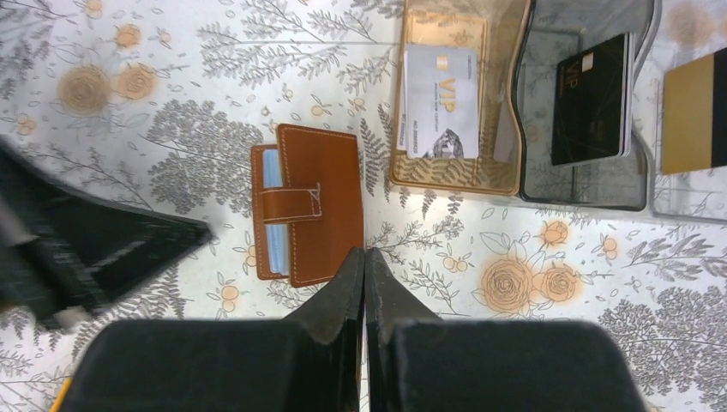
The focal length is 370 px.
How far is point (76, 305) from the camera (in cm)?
18.1
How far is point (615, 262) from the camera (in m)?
0.290
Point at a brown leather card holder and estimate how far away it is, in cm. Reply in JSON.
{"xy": [316, 205], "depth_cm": 23.9}
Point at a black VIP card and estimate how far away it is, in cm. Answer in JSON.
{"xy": [591, 119], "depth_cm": 26.3}
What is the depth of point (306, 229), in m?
0.233
